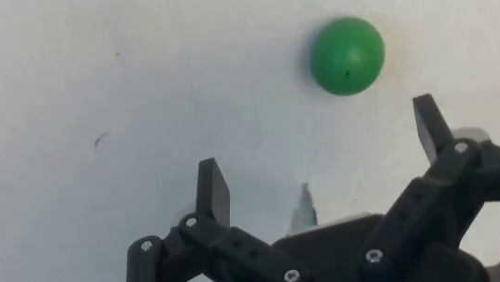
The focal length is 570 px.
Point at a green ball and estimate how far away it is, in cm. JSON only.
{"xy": [348, 51], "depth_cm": 32.0}
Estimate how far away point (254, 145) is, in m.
0.41
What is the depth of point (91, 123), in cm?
40.6
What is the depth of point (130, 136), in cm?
41.2
